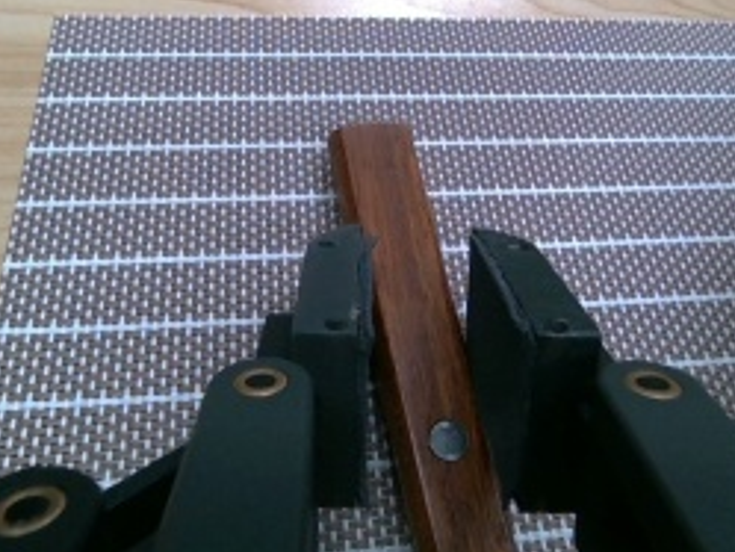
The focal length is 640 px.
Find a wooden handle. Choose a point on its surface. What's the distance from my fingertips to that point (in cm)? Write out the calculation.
Where the fingertips would meet: at (414, 290), depth ≈ 11.4 cm
Wooden handle: at (461, 535), depth ≈ 7.9 cm
Ahead = object depth − fingertip depth = 7.9 − 11.4 = -3.5 cm
Right of the fingertips ≈ 0.3 cm
Down from the fingertips ≈ 2.8 cm
Total distance = √(ahead² + right² + down²) = √((-3.5)² + 0.3² + 2.8²) = 4.5 cm
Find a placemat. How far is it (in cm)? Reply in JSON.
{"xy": [674, 149], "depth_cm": 14.1}
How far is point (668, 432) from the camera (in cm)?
6.0
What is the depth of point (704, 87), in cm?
15.2
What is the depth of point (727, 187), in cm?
13.7
